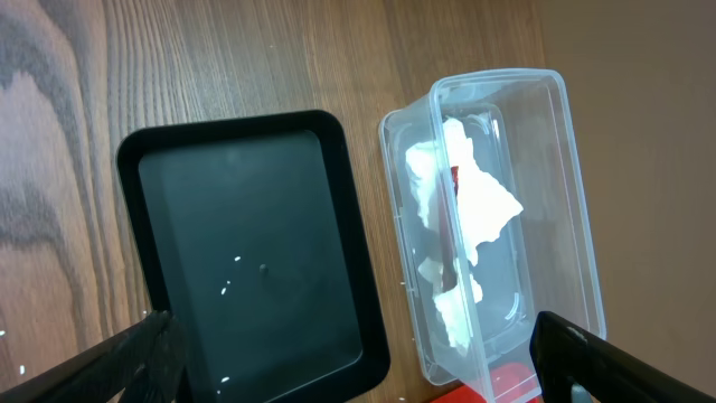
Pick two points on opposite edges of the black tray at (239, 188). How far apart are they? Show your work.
Real size ≈ 19.9 cm
Edge pixels: (147, 285), (365, 239)
Size in pixels = sqrt((365 - 147)^2 + (285 - 239)^2) = 223 px
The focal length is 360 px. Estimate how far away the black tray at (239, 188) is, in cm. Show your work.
Depth = focal length * real size / size in pixels = 360 * 19.9 / 223 = 32.1 cm
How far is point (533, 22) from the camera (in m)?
0.535
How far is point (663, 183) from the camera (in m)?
0.442
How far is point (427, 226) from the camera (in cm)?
38.9
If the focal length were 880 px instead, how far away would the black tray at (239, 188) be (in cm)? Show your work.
Depth = focal length * real size / size in pixels = 880 * 19.9 / 223 = 78.5 cm
